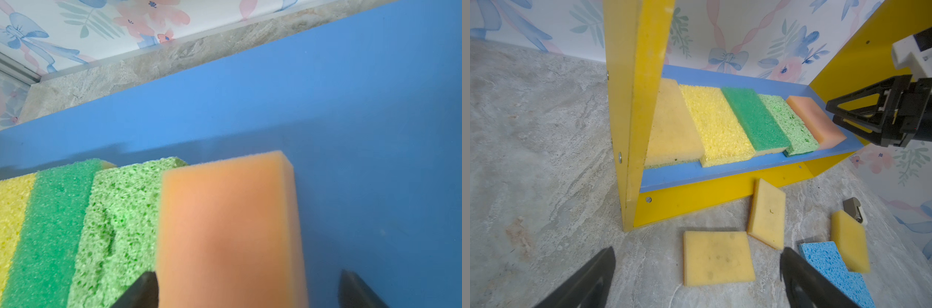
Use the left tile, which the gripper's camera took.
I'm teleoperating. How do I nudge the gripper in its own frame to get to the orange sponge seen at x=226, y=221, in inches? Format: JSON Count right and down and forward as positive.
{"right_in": -0.4, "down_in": -0.1, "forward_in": 1.1}
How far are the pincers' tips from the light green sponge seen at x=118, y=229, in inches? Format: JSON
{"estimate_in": 3.9}
